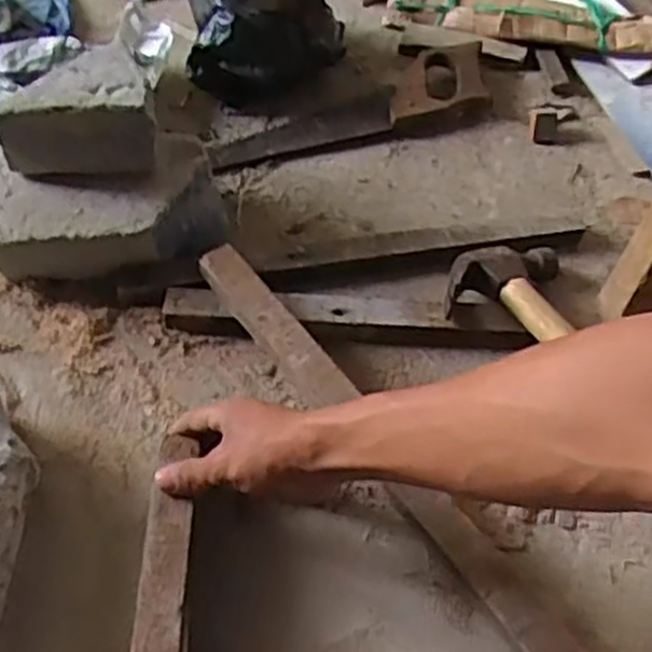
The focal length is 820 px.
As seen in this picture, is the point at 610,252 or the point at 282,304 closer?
the point at 282,304

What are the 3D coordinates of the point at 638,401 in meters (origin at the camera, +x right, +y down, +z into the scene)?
(0.131, 0.031, 0.345)

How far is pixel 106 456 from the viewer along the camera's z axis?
2.110ft

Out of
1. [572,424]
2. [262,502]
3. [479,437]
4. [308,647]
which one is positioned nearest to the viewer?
[572,424]

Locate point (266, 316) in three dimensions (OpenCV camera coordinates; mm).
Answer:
(-48, -8, 665)

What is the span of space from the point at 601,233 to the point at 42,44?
0.609 meters

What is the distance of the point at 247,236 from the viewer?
77.0 centimetres

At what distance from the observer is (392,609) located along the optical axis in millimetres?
573

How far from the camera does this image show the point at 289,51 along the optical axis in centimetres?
81.3

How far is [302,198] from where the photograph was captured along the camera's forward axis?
812 millimetres

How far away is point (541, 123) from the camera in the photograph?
86.3 cm

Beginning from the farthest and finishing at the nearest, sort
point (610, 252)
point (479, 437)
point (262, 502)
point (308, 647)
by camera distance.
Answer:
point (610, 252)
point (262, 502)
point (308, 647)
point (479, 437)

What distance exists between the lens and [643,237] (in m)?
0.655

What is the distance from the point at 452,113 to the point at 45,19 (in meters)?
0.476

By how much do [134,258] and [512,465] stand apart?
426 millimetres

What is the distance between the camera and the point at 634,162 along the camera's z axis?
2.796 feet

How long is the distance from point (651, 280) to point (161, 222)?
40.8 centimetres

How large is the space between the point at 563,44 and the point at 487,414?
657mm

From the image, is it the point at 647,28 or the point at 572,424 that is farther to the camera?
the point at 647,28

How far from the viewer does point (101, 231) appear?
69.0cm

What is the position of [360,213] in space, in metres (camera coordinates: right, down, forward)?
(0.034, -0.110, 0.807)

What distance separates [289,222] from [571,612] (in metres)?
0.418

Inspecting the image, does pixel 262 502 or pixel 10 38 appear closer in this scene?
pixel 262 502
